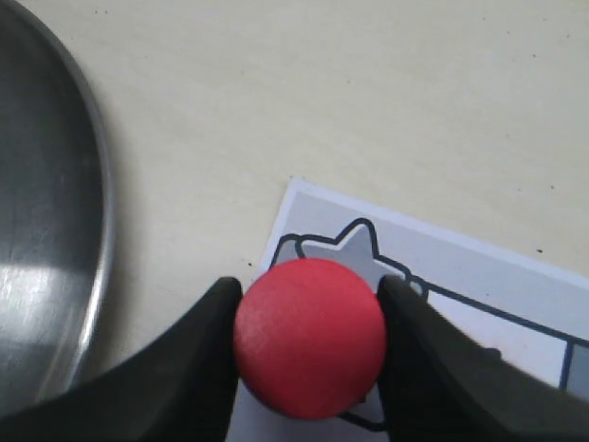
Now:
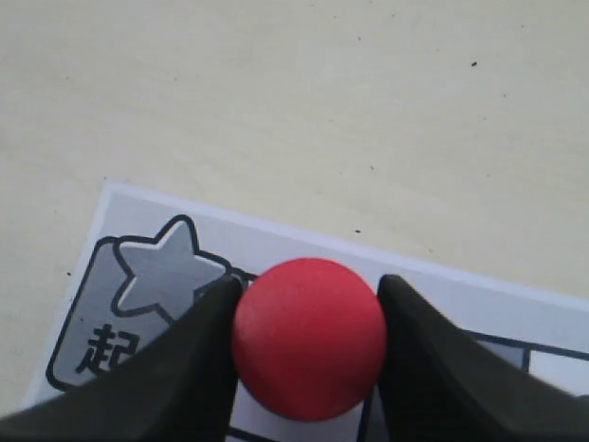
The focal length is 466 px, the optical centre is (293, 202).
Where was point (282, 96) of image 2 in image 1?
[457, 109]
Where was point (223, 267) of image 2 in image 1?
[402, 274]
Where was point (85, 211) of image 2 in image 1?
[268, 207]
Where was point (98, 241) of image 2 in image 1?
[281, 237]
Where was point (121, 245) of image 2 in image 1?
[303, 243]
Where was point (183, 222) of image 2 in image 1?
[364, 225]
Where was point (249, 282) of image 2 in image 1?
[429, 292]
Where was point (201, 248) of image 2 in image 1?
[381, 252]
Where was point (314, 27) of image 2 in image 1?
[487, 42]
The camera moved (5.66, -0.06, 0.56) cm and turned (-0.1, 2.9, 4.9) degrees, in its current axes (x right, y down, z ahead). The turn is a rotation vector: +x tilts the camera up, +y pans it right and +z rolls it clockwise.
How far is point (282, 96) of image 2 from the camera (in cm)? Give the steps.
Same point in image 1: (457, 109)
Lens distortion: small
With the camera's turn undone = (457, 109) rotated by (0.1, -2.9, -4.9) degrees = (423, 97)
Parallax in x = 423 - 282 = 141 px
Pixels from centre = 423 - 293 = 130 px
Depth = (focal length * move right - pixels from centre * move ahead) / parallax = (466 * 5.66 - 130 * 0.56) / 141 = (2637.56 - 72.8) / 141 = 2564.76 / 141 = 18.2 cm
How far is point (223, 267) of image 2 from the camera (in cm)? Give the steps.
Same point in image 1: (402, 274)
Lens distortion: small
With the camera's turn undone = (402, 274) rotated by (0.1, -2.9, -4.9) degrees = (383, 264)
Parallax in x = 383 - 223 = 160 px
Pixels from centre = 383 - 293 = 90 px
Depth = (focal length * move right - pixels from centre * move ahead) / parallax = (466 * 5.66 - 90 * 0.56) / 160 = (2637.56 - 50.4) / 160 = 2587.16 / 160 = 16.2 cm
